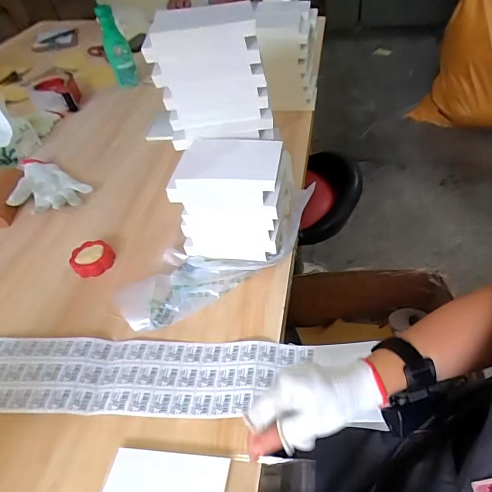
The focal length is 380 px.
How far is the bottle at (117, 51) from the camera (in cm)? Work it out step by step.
Opposite edges: (98, 4), (132, 87)
True size ≈ 25.8 cm
Size in pixels = √((132 - 98)² + (87 - 4)²) = 90 px
Depth = focal length · true size / size in pixels = 380 · 25.8 / 90 = 108.9 cm
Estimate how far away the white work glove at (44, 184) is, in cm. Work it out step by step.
Opposite edges: (21, 177), (90, 193)
True size ≈ 14.8 cm
Size in pixels = √((90 - 21)² + (193 - 177)²) = 71 px
Depth = focal length · true size / size in pixels = 380 · 14.8 / 71 = 79.2 cm
